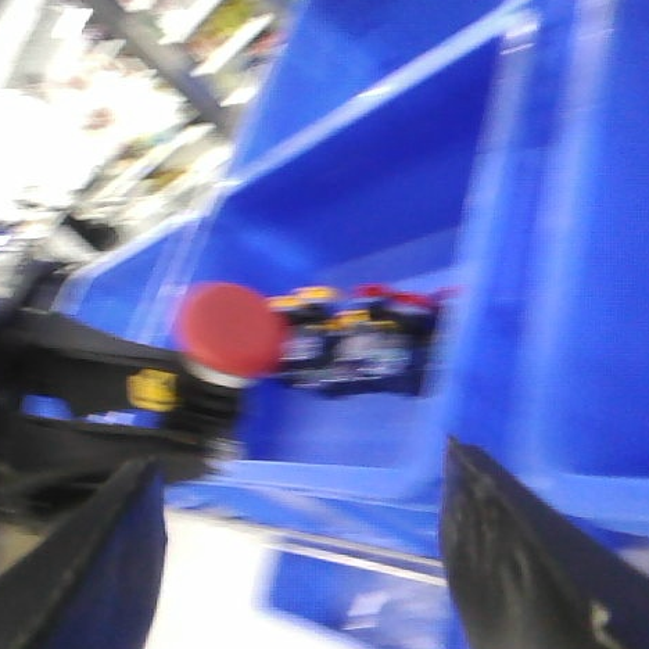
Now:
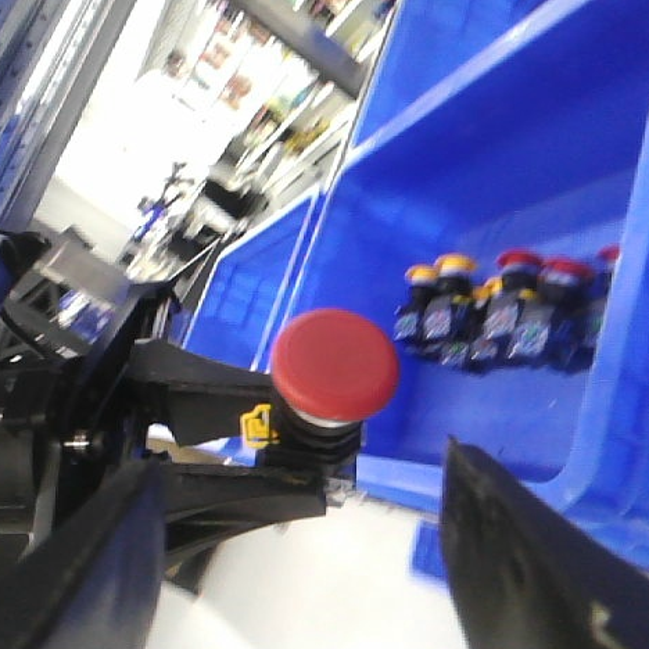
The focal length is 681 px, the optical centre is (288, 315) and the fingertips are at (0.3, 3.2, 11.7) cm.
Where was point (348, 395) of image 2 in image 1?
[241, 355]
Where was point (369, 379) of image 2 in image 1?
[259, 343]
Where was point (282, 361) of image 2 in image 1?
[187, 321]
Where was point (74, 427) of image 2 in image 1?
out of view
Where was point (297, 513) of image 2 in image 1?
[184, 474]
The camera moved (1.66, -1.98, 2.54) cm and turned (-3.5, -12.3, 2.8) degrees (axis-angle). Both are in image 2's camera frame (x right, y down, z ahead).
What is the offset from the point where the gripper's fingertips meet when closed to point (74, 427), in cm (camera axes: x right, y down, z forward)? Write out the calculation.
Same point in image 1: out of view, so can't triangulate
Depth ~ 23.8 cm
Right of the camera = (x - centre x) * depth / focal length = (74 - 288) * 23.8 / 681 = -7.5 cm
Down from the camera = (y - centre y) * depth / focal length = (427 - 315) * 23.8 / 681 = 3.9 cm
From the fingertips = (right, down, depth) - fingertips = (-7.5, 3.9, 23.8) - (0.3, 3.2, 11.7) = (-7.8, 0.7, 12.1) cm
Would closing now pinch that exact spot? no
